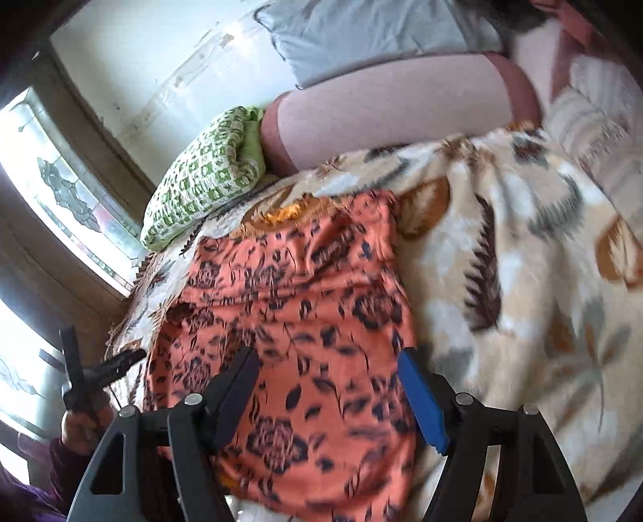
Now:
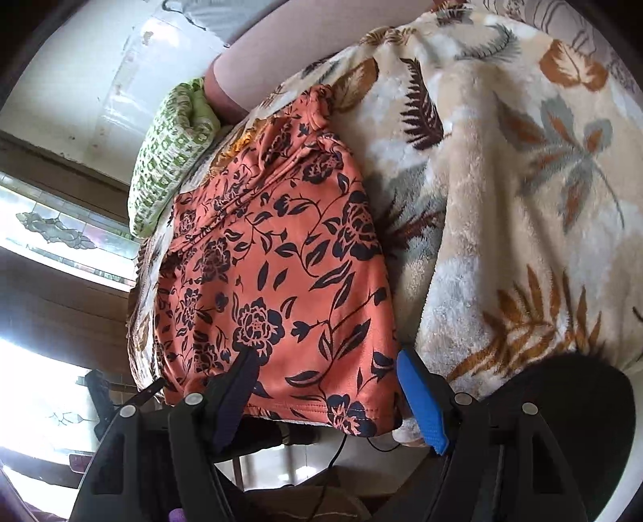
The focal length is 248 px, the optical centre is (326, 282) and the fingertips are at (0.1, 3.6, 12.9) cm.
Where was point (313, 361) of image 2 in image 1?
[335, 496]
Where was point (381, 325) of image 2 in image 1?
[400, 487]
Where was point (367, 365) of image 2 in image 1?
[379, 509]
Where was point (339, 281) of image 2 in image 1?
[373, 440]
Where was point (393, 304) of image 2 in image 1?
[410, 469]
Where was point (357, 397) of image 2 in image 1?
out of view
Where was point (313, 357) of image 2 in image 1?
[336, 493]
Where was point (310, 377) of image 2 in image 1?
[327, 504]
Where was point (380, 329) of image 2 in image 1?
[399, 490]
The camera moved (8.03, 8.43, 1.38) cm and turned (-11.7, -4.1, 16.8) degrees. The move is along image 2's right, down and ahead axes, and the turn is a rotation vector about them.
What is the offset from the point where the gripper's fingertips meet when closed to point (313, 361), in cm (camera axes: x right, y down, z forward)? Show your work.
Match in image 1: (335, 496)
Lens distortion: too large to triangulate
Depth ≈ 17.8 cm
Right of the camera ≈ -0.9 cm
Down from the camera ≈ 5.9 cm
From the fingertips = (right, down, depth) - fingertips = (-0.9, 5.9, 17.8) - (0.1, 3.6, 12.9) = (-1.0, 2.3, 4.9) cm
Is that point where the fingertips would close? no
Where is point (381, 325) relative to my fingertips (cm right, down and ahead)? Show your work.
Match in image 1: (400, 487)
Lens distortion: too large to triangulate
Depth ≈ 15.4 cm
Right of the camera = (x - centre x) · depth / focal length = (381 - 326) · 15.4 / 248 = 3.4 cm
Down from the camera = (y - centre y) · depth / focal length = (325 - 282) · 15.4 / 248 = 2.7 cm
From the fingertips = (right, down, depth) - fingertips = (3.4, 2.7, 15.4) - (0.1, 3.6, 12.9) = (3.3, -0.9, 2.5) cm
Is that point where the fingertips would close? no
